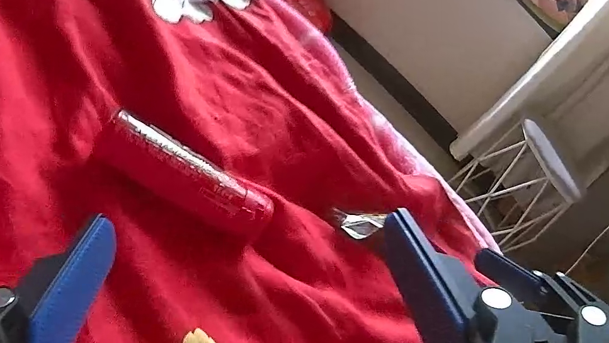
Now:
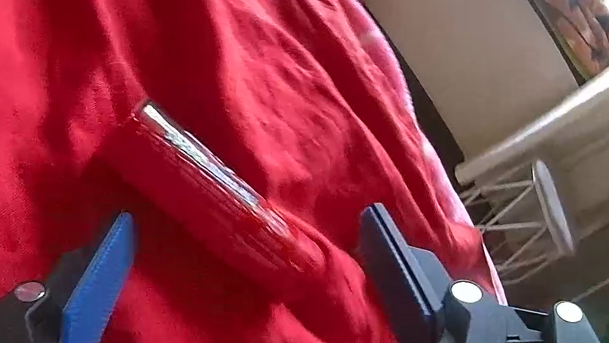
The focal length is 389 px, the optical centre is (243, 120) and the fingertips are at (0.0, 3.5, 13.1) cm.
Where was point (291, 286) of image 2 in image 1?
[249, 228]
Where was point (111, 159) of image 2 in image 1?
[103, 156]
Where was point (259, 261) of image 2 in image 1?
[222, 212]
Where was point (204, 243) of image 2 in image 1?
[178, 203]
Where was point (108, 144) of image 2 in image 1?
[99, 143]
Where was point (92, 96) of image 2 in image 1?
[84, 117]
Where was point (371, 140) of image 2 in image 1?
[311, 118]
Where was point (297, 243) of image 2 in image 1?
[247, 195]
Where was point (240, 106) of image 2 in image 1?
[194, 107]
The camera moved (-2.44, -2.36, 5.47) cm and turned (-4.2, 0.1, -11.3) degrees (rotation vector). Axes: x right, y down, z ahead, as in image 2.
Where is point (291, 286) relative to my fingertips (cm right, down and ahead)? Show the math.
In image 1: (249, 228)
Lens distortion: too large to triangulate
Depth ≈ 13.6 cm
Right of the camera ≈ 1.8 cm
Down from the camera ≈ 6.2 cm
Offset = (right, down, depth) − fingertips = (1.8, 6.2, 13.6) − (0.0, 3.5, 13.1) = (1.8, 2.7, 0.5) cm
Between the fingers? no
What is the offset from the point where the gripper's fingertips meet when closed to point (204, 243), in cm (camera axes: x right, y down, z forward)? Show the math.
In image 1: (178, 203)
Lens distortion: small
Without the rotation = (178, 203) rotated by (4.2, -0.1, 11.3) degrees = (166, 160)
Parallax in y = 160 − 243 = -83 px
Pixels from centre = 160 − 120 = 40 px
Depth = (focal length × move down − pixels from centre × move ahead) ÷ parallax = (389 × (-2.36) − 40 × 5.47) ÷ (-83) = (-918.04 − 218.8) ÷ (-83) = -1136.84 ÷ (-83) = 13.7 cm
Right of the camera ≈ -1.4 cm
Down from the camera ≈ 4.5 cm
Offset = (right, down, depth) − fingertips = (-1.4, 4.5, 13.7) − (0.0, 3.5, 13.1) = (-1.4, 1.0, 0.6) cm
Between the fingers? maybe
